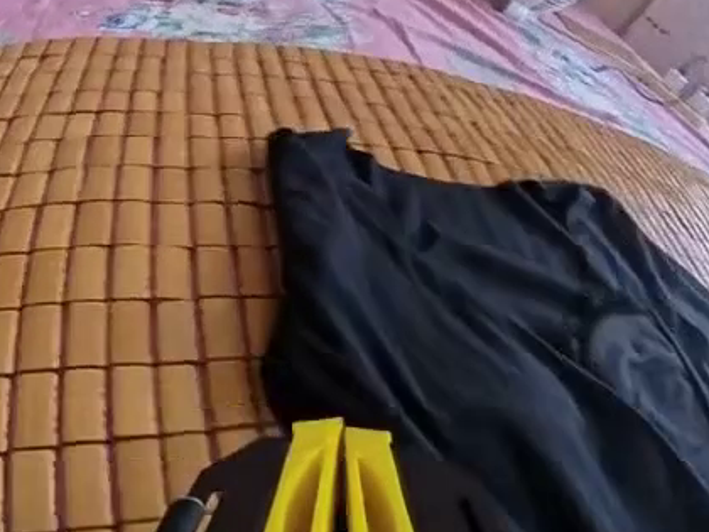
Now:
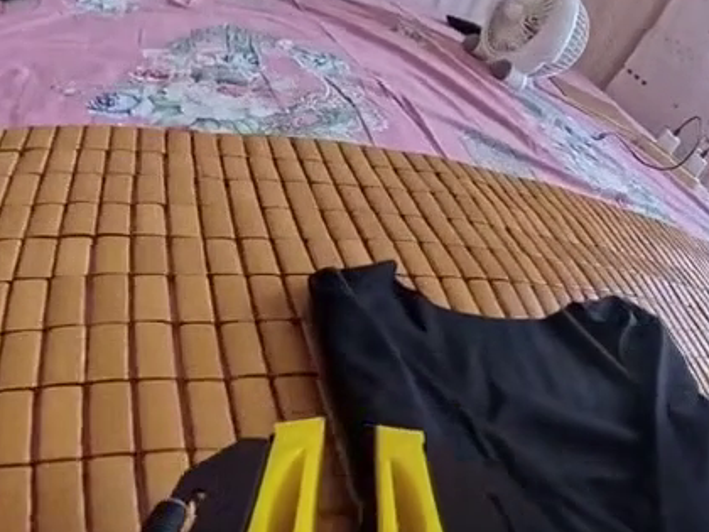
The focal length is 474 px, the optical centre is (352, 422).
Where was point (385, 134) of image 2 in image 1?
[369, 45]
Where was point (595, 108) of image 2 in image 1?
[601, 46]
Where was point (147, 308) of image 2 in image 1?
[134, 157]
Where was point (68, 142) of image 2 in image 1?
[81, 50]
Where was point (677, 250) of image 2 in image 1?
[663, 169]
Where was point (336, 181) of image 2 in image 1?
[313, 77]
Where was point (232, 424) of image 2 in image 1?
[189, 232]
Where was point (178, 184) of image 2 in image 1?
[171, 78]
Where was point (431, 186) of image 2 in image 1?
[402, 85]
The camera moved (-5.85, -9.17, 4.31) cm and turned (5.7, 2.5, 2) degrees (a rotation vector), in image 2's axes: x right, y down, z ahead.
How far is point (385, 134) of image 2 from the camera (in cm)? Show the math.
Match in image 1: (369, 45)
Lens distortion: too large to triangulate
Estimated depth ≈ 50.1 cm
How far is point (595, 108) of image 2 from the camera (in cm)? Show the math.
Match in image 1: (601, 46)
Lens distortion: too large to triangulate
Estimated depth ≈ 106.7 cm
